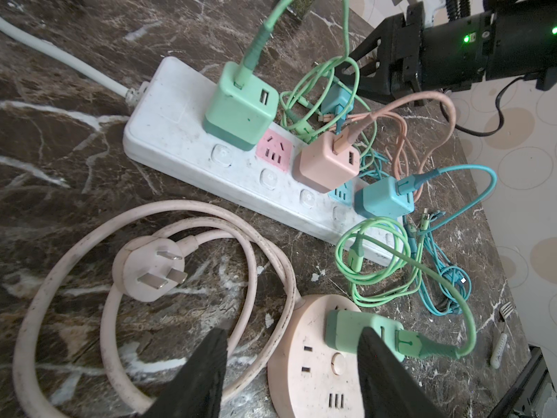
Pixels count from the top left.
Which one is more in the foreground, the round pink socket at (320, 373) or the three-pin plug at (151, 267)?
The three-pin plug.
Which object has the greater depth, the green cube at (350, 331) or the surface at (388, 35)?
The surface at (388, 35).
Give me the depth of the white power strip at (176, 119).
About 6.7 inches.
Depth of the surface at (226, 40) from the viewer?
About 10.2 inches.
